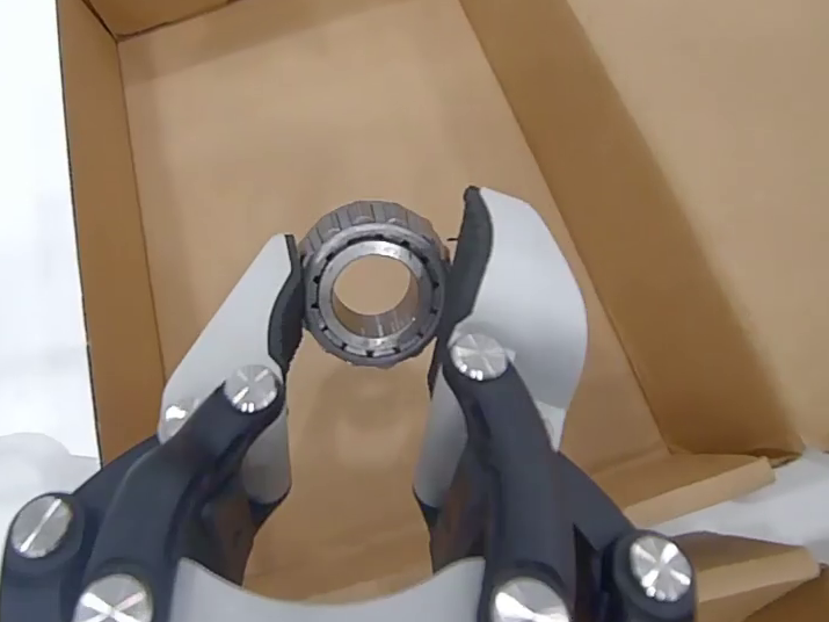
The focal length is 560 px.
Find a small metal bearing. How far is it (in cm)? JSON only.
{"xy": [362, 228], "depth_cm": 12.7}
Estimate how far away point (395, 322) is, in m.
0.133
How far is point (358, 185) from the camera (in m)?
0.273
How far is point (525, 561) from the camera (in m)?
0.061
